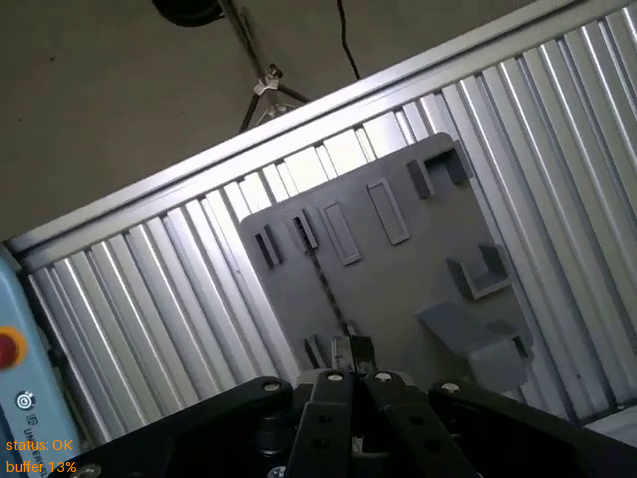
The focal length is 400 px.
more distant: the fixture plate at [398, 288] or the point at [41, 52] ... The point at [41, 52].
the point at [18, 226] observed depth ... 115.0 cm.
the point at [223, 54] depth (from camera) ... 111.0 cm.
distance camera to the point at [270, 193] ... 36.6 cm.
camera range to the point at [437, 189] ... 35.4 cm.
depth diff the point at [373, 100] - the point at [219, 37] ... -74.9 cm.
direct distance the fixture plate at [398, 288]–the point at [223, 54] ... 100.8 cm.
